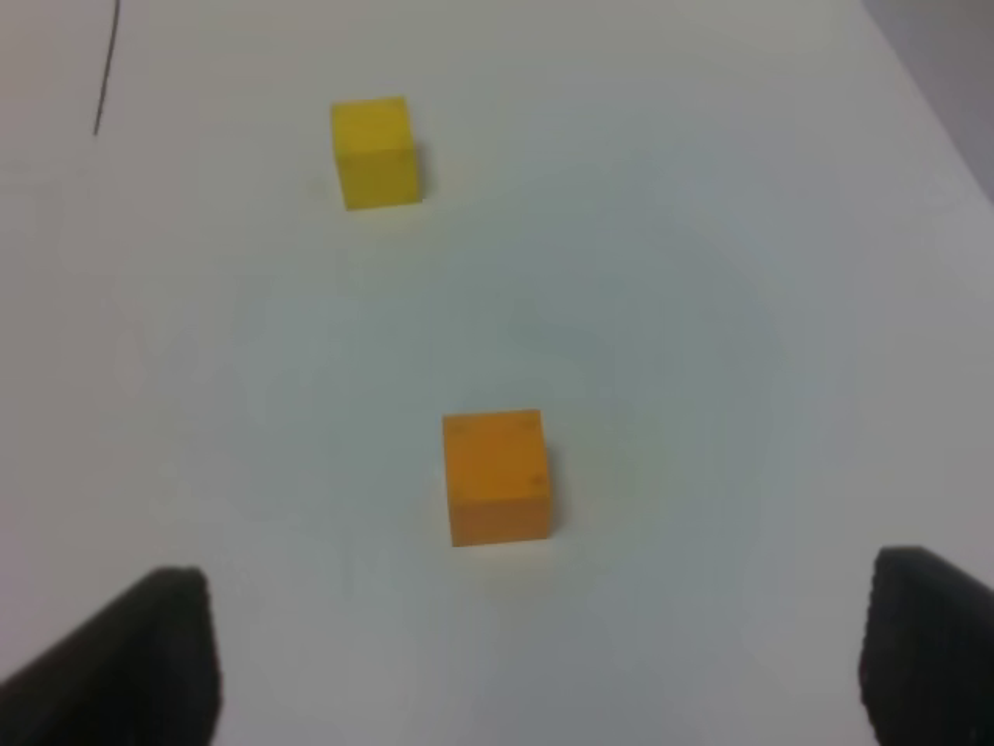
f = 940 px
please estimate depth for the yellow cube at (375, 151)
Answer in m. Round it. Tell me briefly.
In this image, the depth of the yellow cube at (375, 151) is roughly 0.47 metres.
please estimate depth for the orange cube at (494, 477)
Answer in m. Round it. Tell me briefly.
In this image, the depth of the orange cube at (494, 477) is roughly 0.36 metres.
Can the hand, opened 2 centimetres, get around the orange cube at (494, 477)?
No.
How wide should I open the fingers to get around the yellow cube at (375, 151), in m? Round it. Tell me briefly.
The span of the yellow cube at (375, 151) from edge to edge is 0.04 metres.
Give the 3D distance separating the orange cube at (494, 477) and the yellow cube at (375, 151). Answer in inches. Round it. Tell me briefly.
Going straight from the orange cube at (494, 477) to the yellow cube at (375, 151) covers 8 inches.
